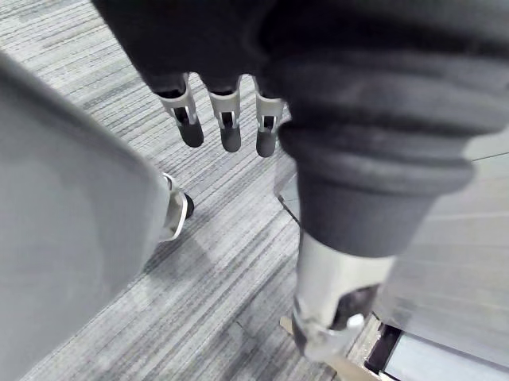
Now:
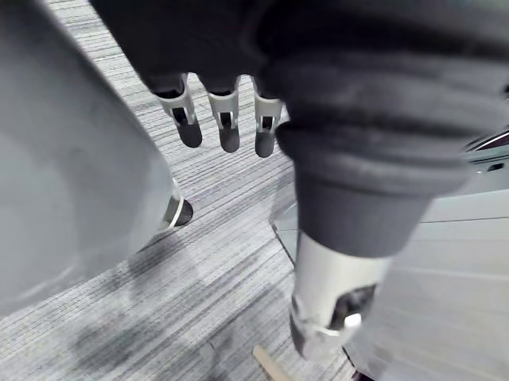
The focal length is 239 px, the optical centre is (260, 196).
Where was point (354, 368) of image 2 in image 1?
[379, 321]
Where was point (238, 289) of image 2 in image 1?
[255, 266]
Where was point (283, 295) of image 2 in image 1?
hidden
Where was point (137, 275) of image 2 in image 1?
[150, 269]
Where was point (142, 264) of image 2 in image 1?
[154, 258]
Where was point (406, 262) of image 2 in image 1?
[430, 212]
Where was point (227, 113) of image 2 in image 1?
on the gripper
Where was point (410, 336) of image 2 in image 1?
[436, 285]
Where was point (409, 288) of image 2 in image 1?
[434, 238]
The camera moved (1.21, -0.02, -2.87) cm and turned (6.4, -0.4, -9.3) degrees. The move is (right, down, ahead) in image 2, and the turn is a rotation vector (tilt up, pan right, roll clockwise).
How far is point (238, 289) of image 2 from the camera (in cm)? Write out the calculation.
In image 1: (255, 266)
Lens distortion: small
With the camera's turn undone = (255, 266) rotated by (-6.4, 0.4, 9.3) degrees = (243, 294)
Parallax in x = 243 - 238 = 5 px, too small to triangulate
Depth ~ 55.4 cm
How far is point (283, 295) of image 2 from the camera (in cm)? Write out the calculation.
In image 1: hidden, so can't triangulate
Depth ~ 60.1 cm
